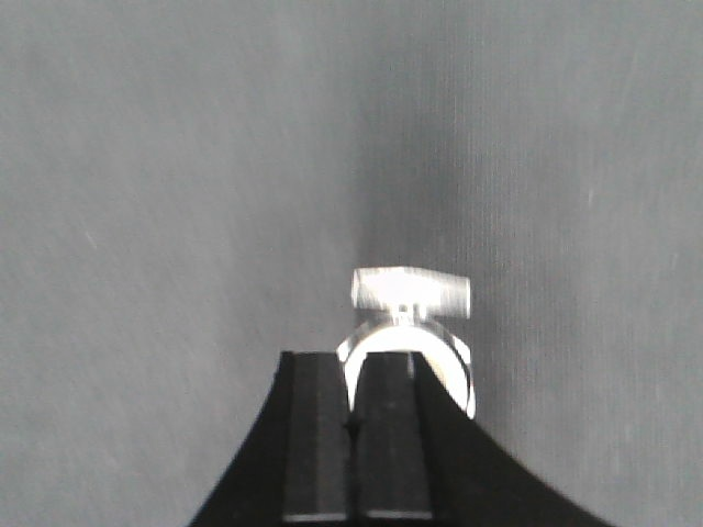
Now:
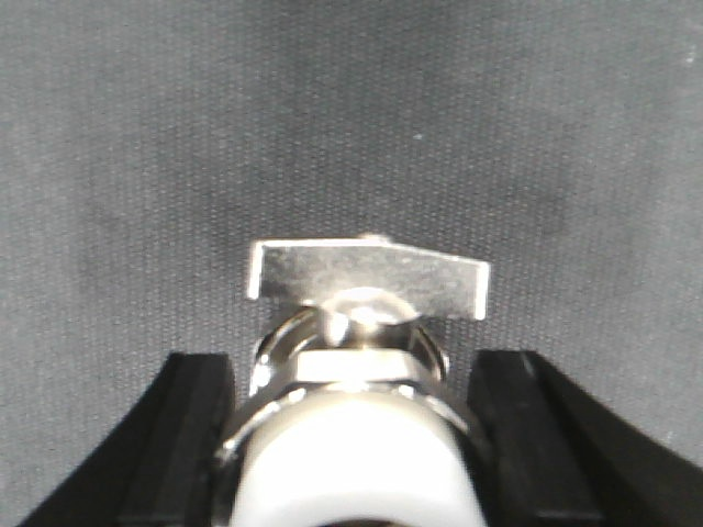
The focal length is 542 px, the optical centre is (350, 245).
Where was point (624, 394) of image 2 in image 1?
[602, 417]
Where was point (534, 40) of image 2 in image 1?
[516, 201]
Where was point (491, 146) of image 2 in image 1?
[497, 257]
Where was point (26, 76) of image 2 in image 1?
[239, 225]
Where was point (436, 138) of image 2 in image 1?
[465, 254]
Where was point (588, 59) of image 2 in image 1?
[547, 210]
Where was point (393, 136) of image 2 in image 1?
[440, 253]
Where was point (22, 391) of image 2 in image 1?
[207, 415]
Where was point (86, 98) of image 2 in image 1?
[270, 236]
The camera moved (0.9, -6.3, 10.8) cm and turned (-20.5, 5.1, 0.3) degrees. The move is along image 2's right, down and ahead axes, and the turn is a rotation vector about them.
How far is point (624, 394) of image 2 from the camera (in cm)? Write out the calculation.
Match in image 1: (602, 417)
Lens distortion: small
With the camera's turn undone = (602, 417) rotated by (20.5, -5.1, -0.3) degrees = (536, 214)
Shift in y = 214 - 394 = -180 px
Pixels from centre = 214 - 245 = -31 px
Depth = (focal length * move down - pixels from centre * move ahead) / shift = (542 * (-6.3) - (-31) * 10.8) / (-180) = (-3414.6 - (-334.8)) / (-180) = -3079.8 / (-180) = 17.1 cm
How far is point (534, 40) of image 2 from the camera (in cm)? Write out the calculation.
Match in image 1: (516, 201)
Lens distortion: small
With the camera's turn undone = (516, 201) rotated by (20.5, -5.1, -0.3) degrees = (477, -7)
Shift in x = 477 - 534 = -57 px
Pixels from centre = 477 - 350 = 127 px
Depth = (focal length * move right - pixels from centre * move ahead) / shift = (542 * 0.9 - 127 * 10.8) / (-57) = (487.8 - 1371.6) / (-57) = -883.8 / (-57) = 15.5 cm
